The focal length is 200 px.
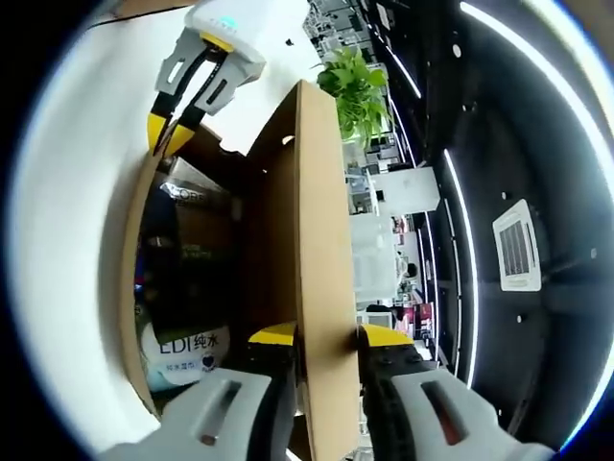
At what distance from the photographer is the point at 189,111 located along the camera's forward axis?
0.126m

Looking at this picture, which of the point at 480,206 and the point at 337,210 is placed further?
the point at 480,206

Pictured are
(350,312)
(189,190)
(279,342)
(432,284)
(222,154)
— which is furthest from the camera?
(432,284)

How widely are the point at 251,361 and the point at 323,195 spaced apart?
95 millimetres

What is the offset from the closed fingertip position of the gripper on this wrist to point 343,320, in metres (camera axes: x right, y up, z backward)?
(0.001, 0.008, 0.024)

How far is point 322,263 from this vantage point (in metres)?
0.107

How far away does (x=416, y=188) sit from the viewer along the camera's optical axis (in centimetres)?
498.2

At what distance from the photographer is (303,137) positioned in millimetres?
122

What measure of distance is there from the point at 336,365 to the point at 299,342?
0.026 m

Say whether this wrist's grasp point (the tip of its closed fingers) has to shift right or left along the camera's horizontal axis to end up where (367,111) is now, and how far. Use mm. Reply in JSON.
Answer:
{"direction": "right", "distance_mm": 131}

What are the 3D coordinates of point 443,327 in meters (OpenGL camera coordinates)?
(3.284, -2.484, -4.318)

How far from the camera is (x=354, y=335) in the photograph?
0.105m

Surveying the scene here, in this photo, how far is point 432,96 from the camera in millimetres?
3116

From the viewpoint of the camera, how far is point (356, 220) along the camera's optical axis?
1.119m

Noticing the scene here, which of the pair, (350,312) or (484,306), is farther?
(484,306)

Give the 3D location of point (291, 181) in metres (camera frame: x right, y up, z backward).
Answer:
(-0.031, 0.054, -0.202)

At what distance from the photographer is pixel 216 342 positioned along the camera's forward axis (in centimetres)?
18.2

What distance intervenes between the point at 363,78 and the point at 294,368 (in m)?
0.656

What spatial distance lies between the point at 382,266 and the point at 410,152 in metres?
5.184

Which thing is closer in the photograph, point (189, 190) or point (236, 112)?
point (189, 190)

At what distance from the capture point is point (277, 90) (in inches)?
20.60

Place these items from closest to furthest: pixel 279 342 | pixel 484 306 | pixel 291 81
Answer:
1. pixel 279 342
2. pixel 291 81
3. pixel 484 306

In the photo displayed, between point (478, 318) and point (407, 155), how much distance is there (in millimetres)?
4516

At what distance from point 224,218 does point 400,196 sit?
548.0 cm

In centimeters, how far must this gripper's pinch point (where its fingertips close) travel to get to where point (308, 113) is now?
14.7

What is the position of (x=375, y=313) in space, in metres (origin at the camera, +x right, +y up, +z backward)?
(0.664, -0.970, -2.302)

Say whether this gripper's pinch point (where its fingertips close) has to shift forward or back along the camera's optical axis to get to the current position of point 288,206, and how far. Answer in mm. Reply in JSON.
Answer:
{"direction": "forward", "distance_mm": 70}
